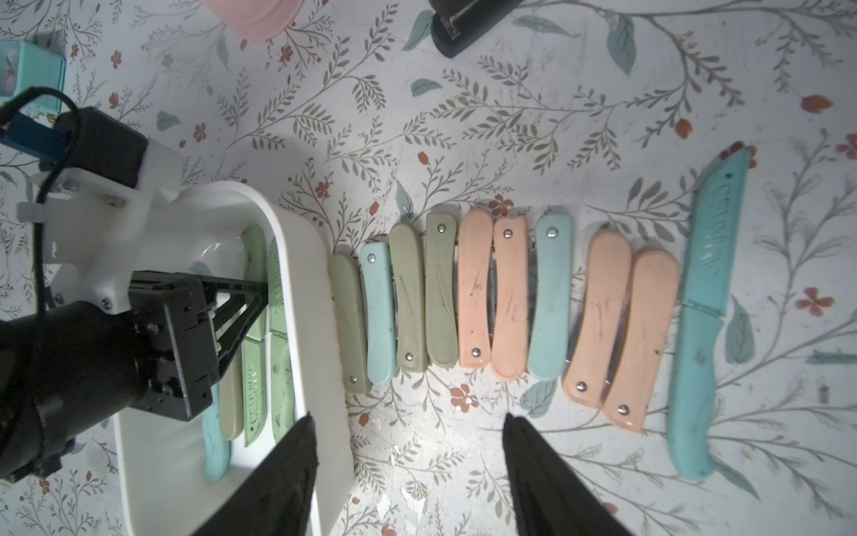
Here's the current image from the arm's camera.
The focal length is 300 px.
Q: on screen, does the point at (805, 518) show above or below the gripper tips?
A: below
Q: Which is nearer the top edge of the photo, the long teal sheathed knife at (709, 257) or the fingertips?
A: the long teal sheathed knife at (709, 257)
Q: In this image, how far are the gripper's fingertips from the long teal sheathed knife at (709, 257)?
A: 18.7 centimeters
